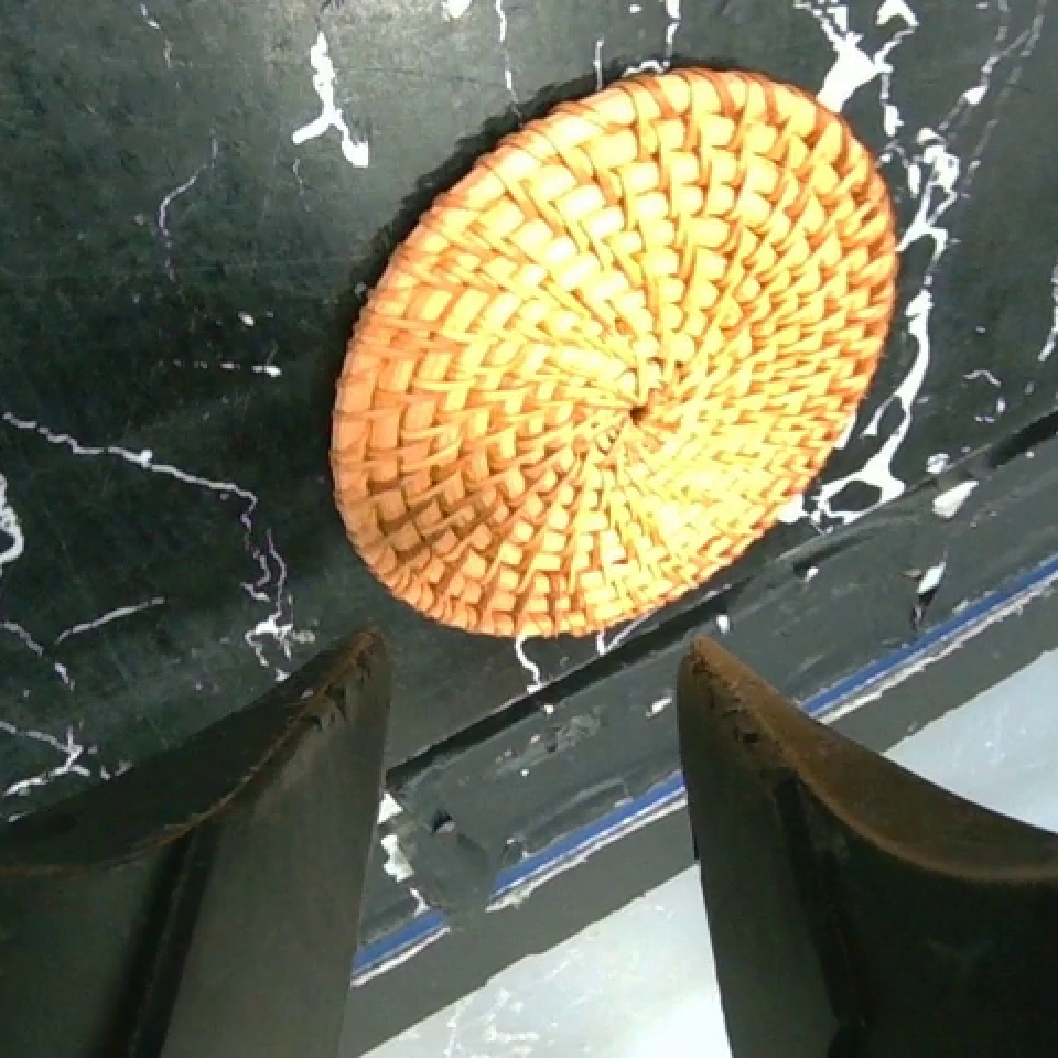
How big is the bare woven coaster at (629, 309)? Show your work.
True size ~ 10.3 cm
Opposite edges: (384, 583), (842, 124)
Size in the image = sqrt((842 - 384)**2 + (583 - 124)**2) = 648 px
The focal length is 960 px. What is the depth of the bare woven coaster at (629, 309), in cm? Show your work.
Distance from the camera = focal length * true size / size in the image = 960 * 10.3 / 648 = 15.3 cm
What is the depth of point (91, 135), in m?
0.106
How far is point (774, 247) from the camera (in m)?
0.155
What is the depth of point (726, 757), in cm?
10.4
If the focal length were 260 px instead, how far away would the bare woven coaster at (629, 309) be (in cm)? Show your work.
Distance from the camera = focal length * true size / size in the image = 260 * 10.3 / 648 = 4.1 cm
